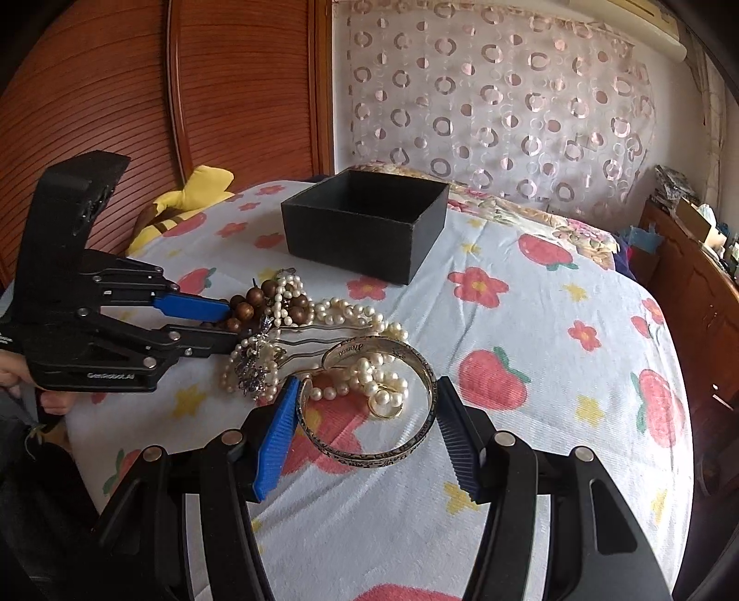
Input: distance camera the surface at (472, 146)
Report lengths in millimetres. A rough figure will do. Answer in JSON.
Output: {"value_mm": 1658}
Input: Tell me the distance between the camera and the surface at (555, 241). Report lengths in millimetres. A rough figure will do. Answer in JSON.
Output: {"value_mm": 910}
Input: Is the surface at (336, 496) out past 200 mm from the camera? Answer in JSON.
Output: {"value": false}
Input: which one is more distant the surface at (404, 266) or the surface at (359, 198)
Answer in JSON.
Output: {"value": "surface at (359, 198)"}
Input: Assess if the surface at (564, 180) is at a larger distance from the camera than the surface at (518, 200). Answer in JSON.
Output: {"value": false}
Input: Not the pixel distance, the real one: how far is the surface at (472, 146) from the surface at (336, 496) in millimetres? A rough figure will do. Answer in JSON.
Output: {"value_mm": 2123}
